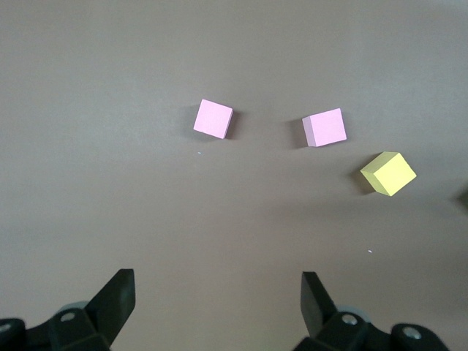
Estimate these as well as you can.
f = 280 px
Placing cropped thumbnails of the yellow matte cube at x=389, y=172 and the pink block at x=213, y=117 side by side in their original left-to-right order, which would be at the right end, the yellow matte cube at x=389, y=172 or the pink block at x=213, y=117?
the yellow matte cube
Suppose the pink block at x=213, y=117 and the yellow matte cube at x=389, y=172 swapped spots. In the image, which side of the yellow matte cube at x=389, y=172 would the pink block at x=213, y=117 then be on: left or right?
right
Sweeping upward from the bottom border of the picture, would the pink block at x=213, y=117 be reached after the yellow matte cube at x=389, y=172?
yes
